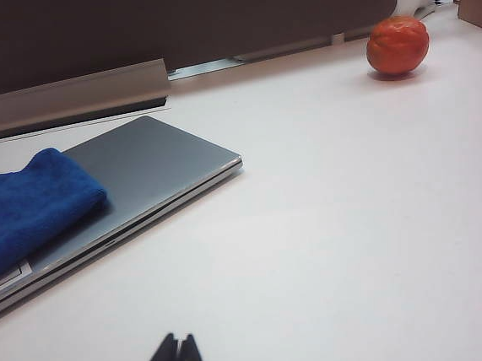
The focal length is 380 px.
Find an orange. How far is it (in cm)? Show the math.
Location: (398, 45)
Opposite edges: (397, 16), (397, 75)
Apparent size = 75 − 16 = 59 px
Real size ≈ 7.7 cm
Depth = focal length × real size ÷ apparent size = 380 × 7.7 ÷ 59 = 49.6 cm
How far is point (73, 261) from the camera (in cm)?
33.5
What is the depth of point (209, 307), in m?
0.277
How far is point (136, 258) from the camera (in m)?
0.339
